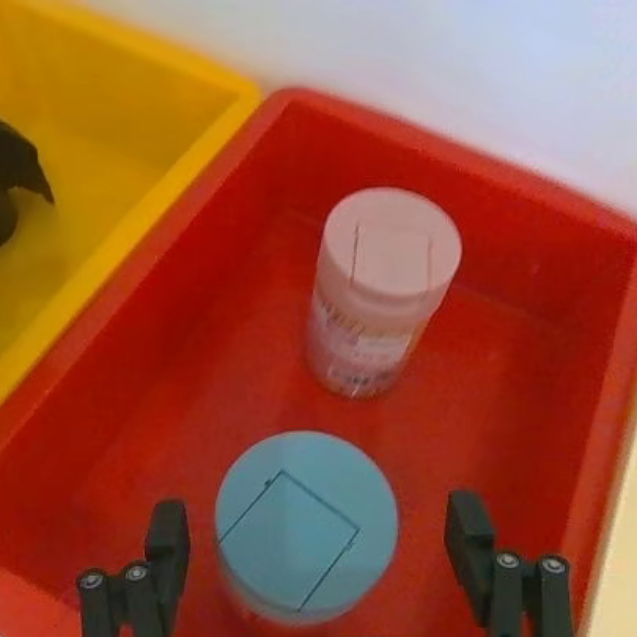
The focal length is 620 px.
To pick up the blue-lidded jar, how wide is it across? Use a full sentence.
The span of the blue-lidded jar from edge to edge is 5.0 cm.
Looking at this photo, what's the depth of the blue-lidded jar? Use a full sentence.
The estimated depth of the blue-lidded jar from the camera is 16.5 cm.
